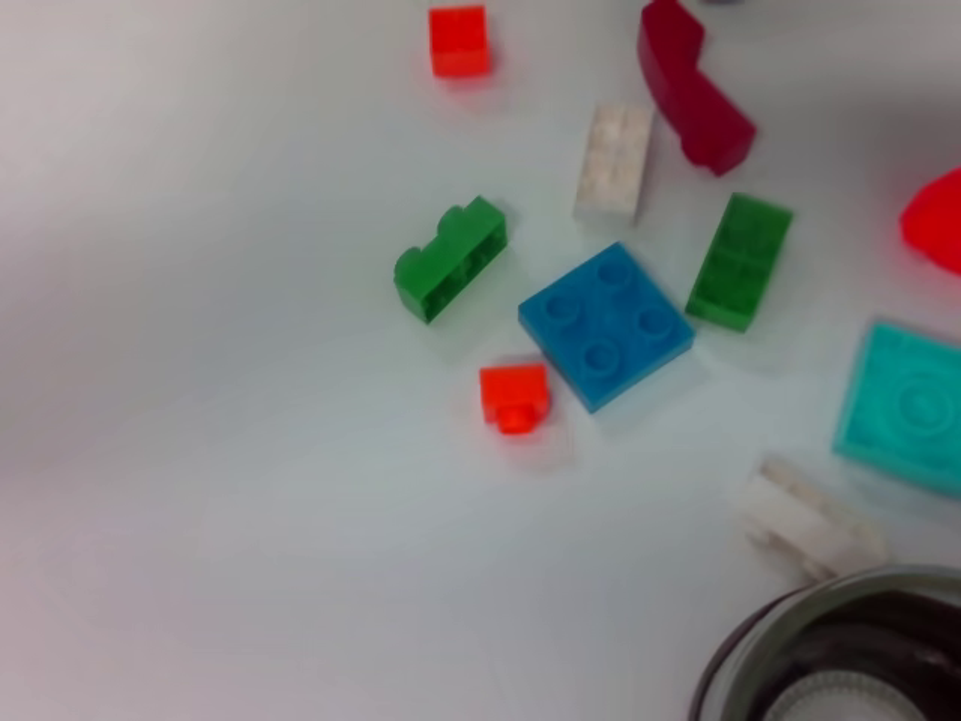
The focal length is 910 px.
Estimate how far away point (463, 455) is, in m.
0.215
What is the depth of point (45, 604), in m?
0.209
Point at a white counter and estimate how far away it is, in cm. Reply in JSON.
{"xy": [227, 526], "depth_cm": 21.2}
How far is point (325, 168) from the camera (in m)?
0.245
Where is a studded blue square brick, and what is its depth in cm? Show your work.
Pixel: (608, 325)
Edges: (567, 274), (645, 377)
Apparent size = √((645 - 567)² + (377 - 274)²) = 129 px
Actual size ≈ 3.1 cm
Distance = focal length · actual size / apparent size = 910 · 3.1 / 129 = 21.9 cm
